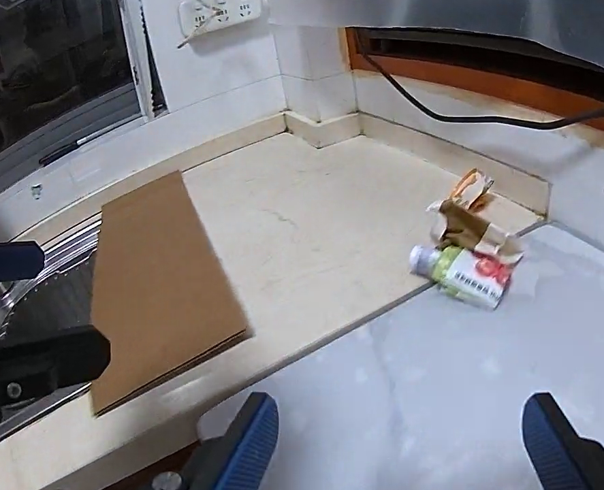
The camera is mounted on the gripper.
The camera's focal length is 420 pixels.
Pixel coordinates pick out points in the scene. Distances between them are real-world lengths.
Input: Between point <172, 414> and point <419, 239>, how far is it? Roughly is fine.
Output: 11 inches.
Input: the depth at the wall socket at <215, 10>? Roughly is fine.
Output: 25 inches.
Input: How far would I have to move to get from the wall socket at <215, 10> to point <421, 378> in a straight line? Roughly is fine.
Output: 27 inches.
Input: Which is closer: point <421, 378>, point <152, 256>?
Output: Point <421, 378>.
Input: Please estimate how far point <180, 214> lies from point <152, 256>. Roughly is fine.
Output: 4 inches.
Input: Which is closer to where the photo was taken from, point <180, 214> or point <172, 414>?
Output: Point <172, 414>.
Input: Along the viewing direction, how far away is point <419, 239>? Roughly is fine.
Output: 16 inches.
Input: Roughly how far is point <471, 412> from point <414, 476> in the actual scene? Roughly is fine.
Output: 2 inches.
